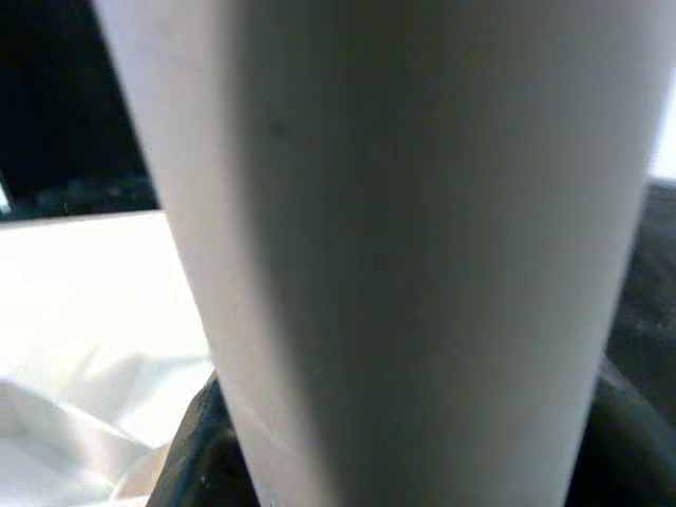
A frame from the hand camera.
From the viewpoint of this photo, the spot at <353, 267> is 4.7 cm away.
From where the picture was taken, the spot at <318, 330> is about 5.1 cm away.
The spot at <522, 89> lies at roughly 4.1 cm from the camera.
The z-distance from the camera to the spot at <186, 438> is 6.4 cm.
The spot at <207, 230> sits 5.4 cm from the camera.
